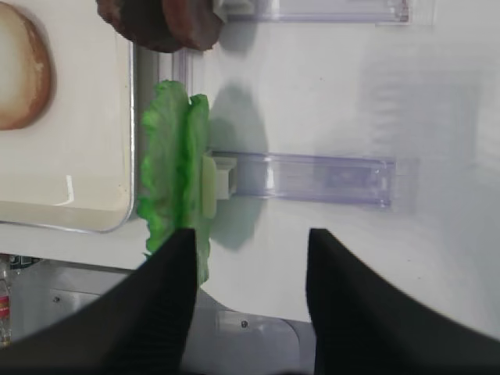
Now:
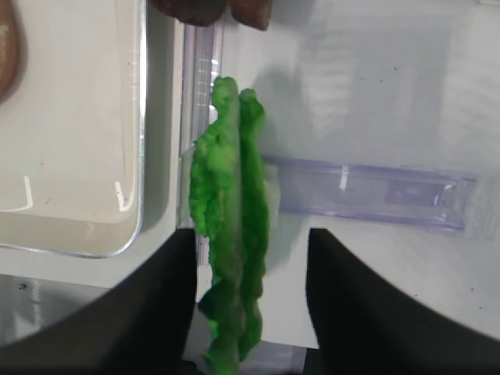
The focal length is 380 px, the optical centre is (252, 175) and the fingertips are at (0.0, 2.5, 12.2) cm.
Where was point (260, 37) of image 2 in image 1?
[219, 61]
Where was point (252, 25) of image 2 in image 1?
[192, 47]
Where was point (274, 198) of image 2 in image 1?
[222, 181]
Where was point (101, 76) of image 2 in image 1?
[106, 96]
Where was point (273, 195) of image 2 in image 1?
[220, 178]
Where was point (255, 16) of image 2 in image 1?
[188, 39]
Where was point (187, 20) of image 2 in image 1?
[153, 48]
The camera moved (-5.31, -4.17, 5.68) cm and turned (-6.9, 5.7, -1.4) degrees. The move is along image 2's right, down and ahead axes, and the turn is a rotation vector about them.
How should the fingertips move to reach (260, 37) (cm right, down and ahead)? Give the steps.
Same point in image 1: (219, 61)
Lens distortion: small
Corrected for the turn = (219, 61) rotated by (6.9, -5.7, 1.4) degrees = (182, 6)
Shift in x = 182 - 260 = -78 px
Pixels from centre = 182 - 252 = -70 px
Depth = (focal length * move right - pixels from centre * move ahead) / shift = (380 * (-5.31) - (-70) * 5.68) / (-78) = (-2017.8 - (-397.6)) / (-78) = -1620.2 / (-78) = 20.8 cm
Right of the camera = (x - centre x) * depth / focal length = (260 - 252) * 20.8 / 380 = 0.4 cm
Down from the camera = (y - centre y) * depth / focal length = (37 - 175) * 20.8 / 380 = -7.6 cm
Offset = (right, down, depth) - fingertips = (0.4, -7.6, 20.8) - (0.0, 2.5, 12.2) = (0.4, -10.1, 8.6) cm
If I closed now, would that point be between the fingertips? no
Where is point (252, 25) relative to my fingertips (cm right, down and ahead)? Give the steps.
Same point in image 1: (192, 47)
Lens distortion: small
Corrected for the turn = (192, 47) rotated by (6.9, -5.7, 1.4) degrees = (152, -12)
Shift in x = 152 - 252 = -100 px
Pixels from centre = 152 - 252 = -100 px
Depth = (focal length * move right - pixels from centre * move ahead) / shift = (380 * (-5.31) - (-100) * 5.68) / (-100) = (-2017.8 - (-568)) / (-100) = -1449.8 / (-100) = 14.5 cm
Right of the camera = (x - centre x) * depth / focal length = (252 - 252) * 14.5 / 380 = 0.0 cm
Down from the camera = (y - centre y) * depth / focal length = (25 - 175) * 14.5 / 380 = -5.7 cm
Offset = (right, down, depth) - fingertips = (0.0, -5.7, 14.5) - (0.0, 2.5, 12.2) = (0.0, -8.2, 2.3) cm
If I closed now, would that point be between the fingertips? no
